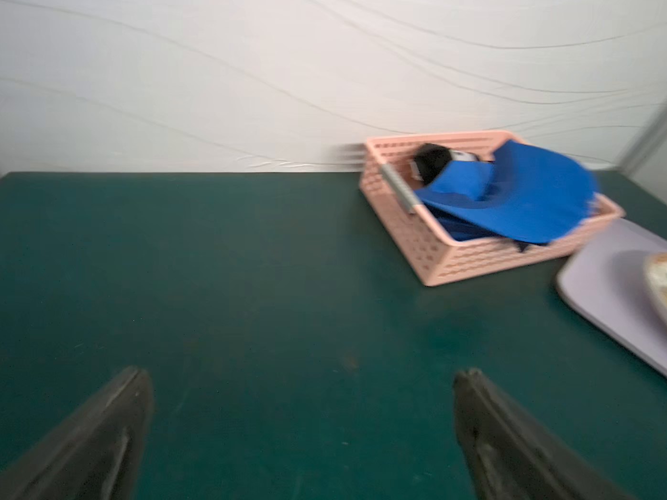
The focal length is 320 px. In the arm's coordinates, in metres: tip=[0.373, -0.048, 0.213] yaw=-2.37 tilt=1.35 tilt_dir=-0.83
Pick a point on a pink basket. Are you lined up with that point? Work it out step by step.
Pink basket: pixel (444, 260)
Going straight down, the gripper lands: below the image
Offset right in the image ≈ 0.179 m
Offset up in the image ≈ 0.194 m
Image right, in the arm's axes = (cos(yaw), sin(yaw)) = (cos(-2.37), sin(-2.37)) = (-0.717, -0.697)
Image up, in the arm's axes = (-sin(yaw), cos(yaw)) = (0.697, -0.717)
Move = offset right × image right + offset up × image up = 0.179 × (-0.717, -0.697) + 0.194 × (0.697, -0.717) = (0.007, -0.264) m
Target = tip + move = (0.373, -0.048) + (0.007, -0.264) = (0.380, -0.312) m
Length of the move = √(0.007² + (-0.264)²) = 0.264 m
Lined up (within 0.02 m)? 0.264 ≥ 0.02, so no
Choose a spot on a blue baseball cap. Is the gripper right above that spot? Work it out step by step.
Blue baseball cap: pixel (527, 198)
Going straight down, the gripper lands: below the image
Offset right in the image ≈ 0.272 m
Offset up in the image ≈ 0.242 m
Image right, in the arm's axes = (cos(yaw), sin(yaw)) = (cos(-2.37), sin(-2.37)) = (-0.717, -0.697)
Image up, in the arm's axes = (-sin(yaw), cos(yaw)) = (0.697, -0.717)
Move = offset right × image right + offset up × image up = 0.272 × (-0.717, -0.697) + 0.242 × (0.697, -0.717) = (-0.026, -0.363) m
Target = tip + move = (0.373, -0.048) + (-0.026, -0.363) = (0.347, -0.411) m
Length of the move = √((-0.026)² + (-0.363)²) = 0.364 m
Lined up (within 0.02 m)? 0.364 ≥ 0.02, so no
